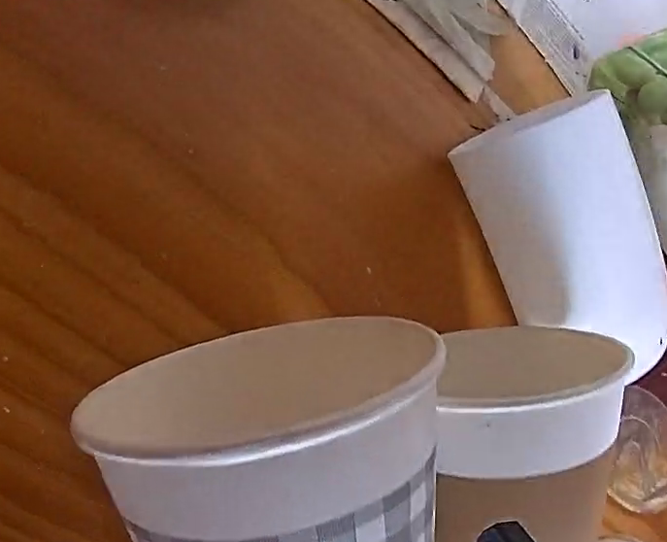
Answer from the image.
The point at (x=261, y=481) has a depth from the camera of 79 mm.
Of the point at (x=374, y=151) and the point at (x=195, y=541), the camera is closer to the point at (x=195, y=541).
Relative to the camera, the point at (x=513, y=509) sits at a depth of 122 mm.
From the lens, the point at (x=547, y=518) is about 124 mm away.
